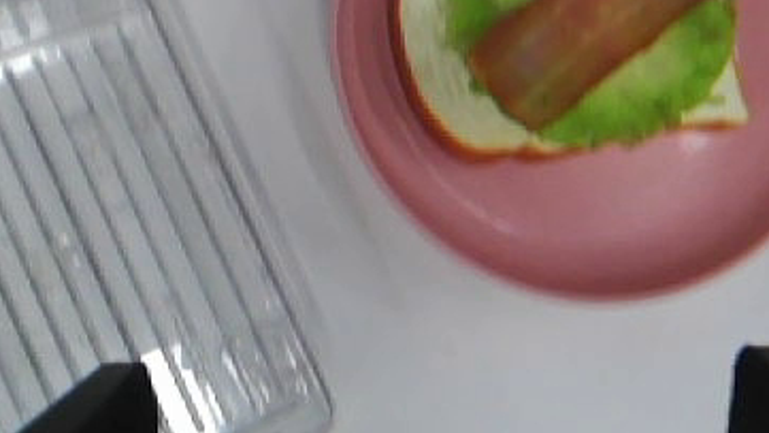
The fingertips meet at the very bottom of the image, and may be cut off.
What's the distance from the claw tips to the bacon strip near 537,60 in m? 0.297
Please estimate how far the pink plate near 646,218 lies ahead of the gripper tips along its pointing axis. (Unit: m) 0.292
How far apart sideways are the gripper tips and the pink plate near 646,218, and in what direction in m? right by 0.091
